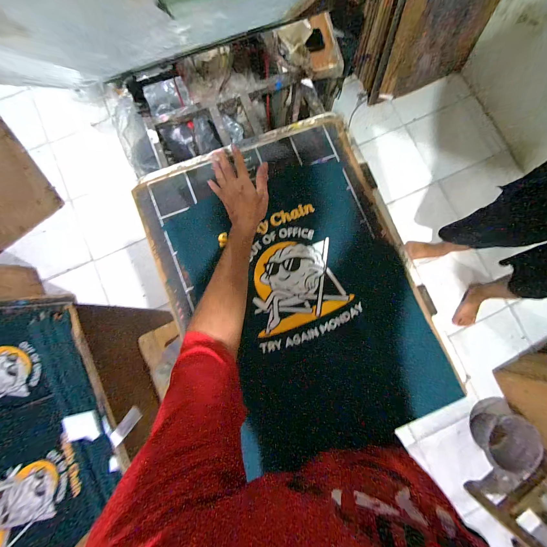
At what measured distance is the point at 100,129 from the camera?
161.5cm

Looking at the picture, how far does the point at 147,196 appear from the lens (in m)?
0.643

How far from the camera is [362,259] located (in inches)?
25.75

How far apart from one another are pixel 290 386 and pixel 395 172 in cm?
141.8

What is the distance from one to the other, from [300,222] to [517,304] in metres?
1.482

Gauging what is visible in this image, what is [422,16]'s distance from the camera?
1.173m

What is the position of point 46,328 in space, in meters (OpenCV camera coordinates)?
(-1.085, 0.264, 1.176)

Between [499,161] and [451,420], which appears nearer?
[451,420]

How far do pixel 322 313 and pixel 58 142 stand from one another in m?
1.935

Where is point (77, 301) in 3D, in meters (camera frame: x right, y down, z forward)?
(-1.115, 0.157, 1.399)

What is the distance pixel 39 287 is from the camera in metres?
1.383

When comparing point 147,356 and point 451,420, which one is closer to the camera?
point 147,356

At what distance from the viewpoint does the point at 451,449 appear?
1269 mm

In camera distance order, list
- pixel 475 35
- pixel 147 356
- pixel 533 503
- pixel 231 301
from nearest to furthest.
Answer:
1. pixel 231 301
2. pixel 147 356
3. pixel 533 503
4. pixel 475 35

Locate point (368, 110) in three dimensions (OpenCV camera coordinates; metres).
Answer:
(0.587, -1.006, 1.522)

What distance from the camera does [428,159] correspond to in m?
1.604

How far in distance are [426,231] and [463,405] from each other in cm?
93.9

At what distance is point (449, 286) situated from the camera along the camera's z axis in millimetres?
1339

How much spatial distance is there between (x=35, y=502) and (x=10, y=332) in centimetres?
66.7

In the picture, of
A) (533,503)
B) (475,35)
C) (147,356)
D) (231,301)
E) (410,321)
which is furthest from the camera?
(475,35)

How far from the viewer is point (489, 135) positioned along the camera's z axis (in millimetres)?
1470

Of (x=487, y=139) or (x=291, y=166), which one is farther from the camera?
(x=487, y=139)

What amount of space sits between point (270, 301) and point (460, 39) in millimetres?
1878
